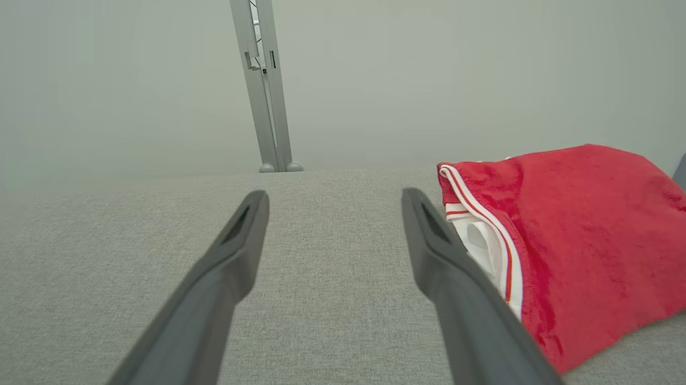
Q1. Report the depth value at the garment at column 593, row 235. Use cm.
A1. I'd estimate 27.6 cm.

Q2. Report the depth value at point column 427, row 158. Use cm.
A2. I'd estimate 79.6 cm.

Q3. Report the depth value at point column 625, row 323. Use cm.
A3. I'd estimate 24.6 cm.

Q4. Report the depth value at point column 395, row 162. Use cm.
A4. I'd estimate 79.9 cm.

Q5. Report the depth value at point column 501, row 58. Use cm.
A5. I'd estimate 67.7 cm.

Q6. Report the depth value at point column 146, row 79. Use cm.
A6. I'd estimate 69.5 cm.

